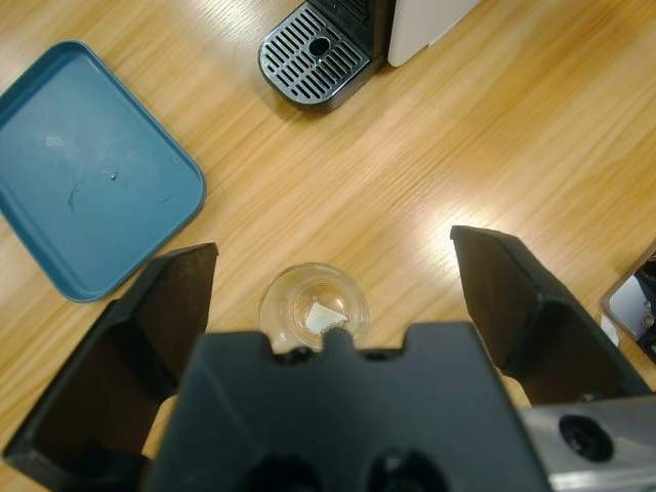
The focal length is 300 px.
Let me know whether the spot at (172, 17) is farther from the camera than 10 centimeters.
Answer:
Yes
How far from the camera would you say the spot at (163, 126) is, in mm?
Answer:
288 millimeters, roughly.
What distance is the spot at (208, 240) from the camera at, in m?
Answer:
Approximately 0.278 meters.
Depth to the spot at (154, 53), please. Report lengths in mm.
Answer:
294 millimeters from the camera.
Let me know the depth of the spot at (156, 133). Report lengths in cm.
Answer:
Estimated at 28.7 centimeters.
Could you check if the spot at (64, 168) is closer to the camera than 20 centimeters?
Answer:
No
